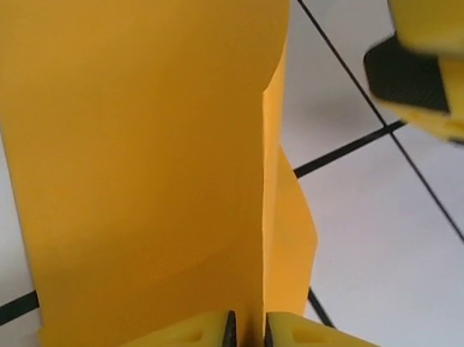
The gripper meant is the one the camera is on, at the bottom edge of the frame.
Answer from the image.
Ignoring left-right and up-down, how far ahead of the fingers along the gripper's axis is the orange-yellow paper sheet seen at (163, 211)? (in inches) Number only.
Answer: 1.8
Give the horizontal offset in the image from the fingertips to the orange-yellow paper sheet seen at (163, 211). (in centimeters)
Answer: 2.4 left
